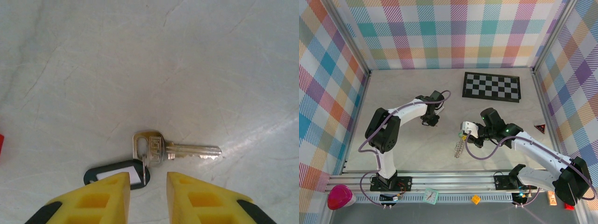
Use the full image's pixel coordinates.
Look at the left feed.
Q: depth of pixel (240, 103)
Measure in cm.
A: about 9.8 centimeters
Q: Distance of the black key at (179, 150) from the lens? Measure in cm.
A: about 11.2 centimeters
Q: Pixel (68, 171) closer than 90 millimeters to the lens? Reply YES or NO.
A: NO
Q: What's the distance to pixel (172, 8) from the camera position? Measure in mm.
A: about 90 millimeters
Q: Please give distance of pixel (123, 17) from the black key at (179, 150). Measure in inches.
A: about 3.2 inches
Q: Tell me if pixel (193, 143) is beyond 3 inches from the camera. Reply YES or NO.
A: YES
